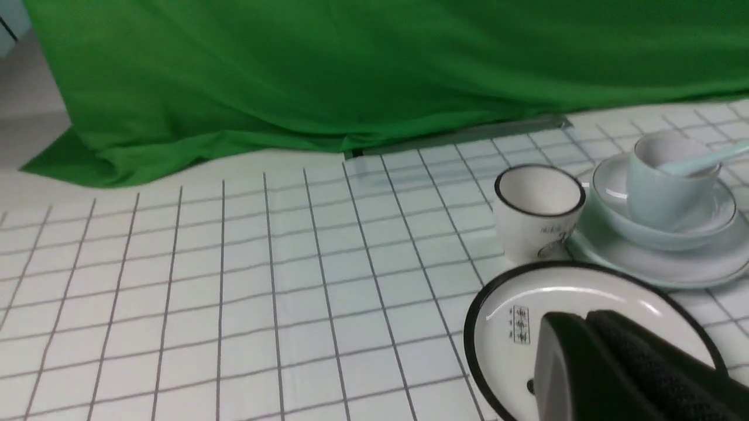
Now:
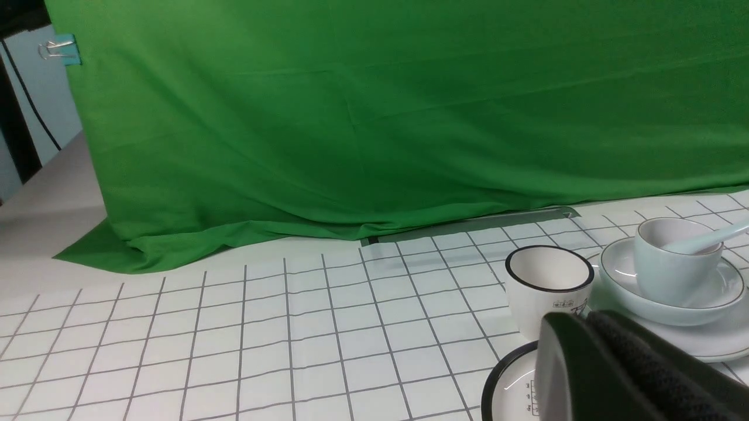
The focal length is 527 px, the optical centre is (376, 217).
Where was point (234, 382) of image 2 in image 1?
[215, 307]
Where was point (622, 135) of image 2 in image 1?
[626, 39]
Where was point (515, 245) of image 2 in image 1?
[504, 160]
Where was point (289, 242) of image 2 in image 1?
[269, 155]
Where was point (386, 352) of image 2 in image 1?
[370, 276]
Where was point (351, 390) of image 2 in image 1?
[334, 316]
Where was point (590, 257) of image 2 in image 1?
[580, 174]
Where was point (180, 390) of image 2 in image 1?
[160, 316]
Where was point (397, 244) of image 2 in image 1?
[382, 158]
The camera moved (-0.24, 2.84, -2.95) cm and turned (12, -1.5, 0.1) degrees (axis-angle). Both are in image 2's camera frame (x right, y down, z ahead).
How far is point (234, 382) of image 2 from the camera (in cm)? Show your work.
Same point in image 1: (215, 307)
Lens distortion: small
With the camera's turn undone = (215, 307) rotated by (-12, 1.5, -0.1) degrees = (221, 426)
Parallax in y = 426 - 382 = 44 px
Pixels from centre = 426 - 217 = 209 px
Depth = (focal length × move down - pixels from centre × move ahead) / parallax = (527 × 2.84 - 209 × (-2.95)) / 44 = (1496.68 - (-616.55)) / 44 = 2113.23 / 44 = 48.0 cm
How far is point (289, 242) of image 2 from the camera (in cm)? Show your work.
Same point in image 1: (269, 155)
Lens distortion: small
With the camera's turn undone = (269, 155) rotated by (-12, 1.5, -0.1) degrees = (284, 266)
Parallax in y = 266 - 242 = 24 px
Pixels from centre = 266 - 217 = 49 px
Depth = (focal length × move down - pixels from centre × move ahead) / parallax = (527 × 2.84 - 49 × (-2.95)) / 24 = (1496.68 - (-144.55)) / 24 = 1641.23 / 24 = 68.4 cm
